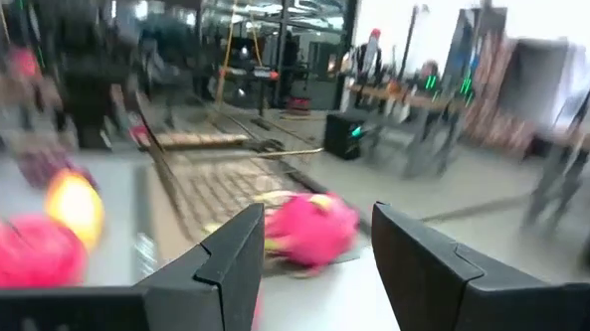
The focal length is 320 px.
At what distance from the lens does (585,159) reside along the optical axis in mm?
2455

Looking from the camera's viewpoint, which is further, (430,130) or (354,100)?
(354,100)

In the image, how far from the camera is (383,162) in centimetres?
383.4

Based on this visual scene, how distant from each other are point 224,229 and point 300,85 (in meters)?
5.26

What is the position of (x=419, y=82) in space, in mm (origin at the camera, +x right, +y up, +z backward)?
(1310, 870, -3402)

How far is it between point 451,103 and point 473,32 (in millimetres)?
1007

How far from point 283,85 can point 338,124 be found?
1740 mm

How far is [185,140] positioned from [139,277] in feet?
1.63

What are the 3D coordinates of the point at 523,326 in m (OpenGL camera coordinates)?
(0.032, -0.023, -0.045)

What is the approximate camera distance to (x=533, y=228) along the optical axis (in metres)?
2.61

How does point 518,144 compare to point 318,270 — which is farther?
point 518,144

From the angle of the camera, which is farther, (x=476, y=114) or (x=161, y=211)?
(x=476, y=114)

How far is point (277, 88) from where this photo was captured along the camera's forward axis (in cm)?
509.0

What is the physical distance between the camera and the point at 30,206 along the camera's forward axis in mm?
444

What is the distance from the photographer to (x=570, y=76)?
3.38m

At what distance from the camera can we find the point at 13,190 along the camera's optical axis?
18.80 inches

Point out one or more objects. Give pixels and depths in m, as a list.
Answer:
- dragon fruit (311, 230): 0.364 m

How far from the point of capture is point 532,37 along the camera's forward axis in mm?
3578
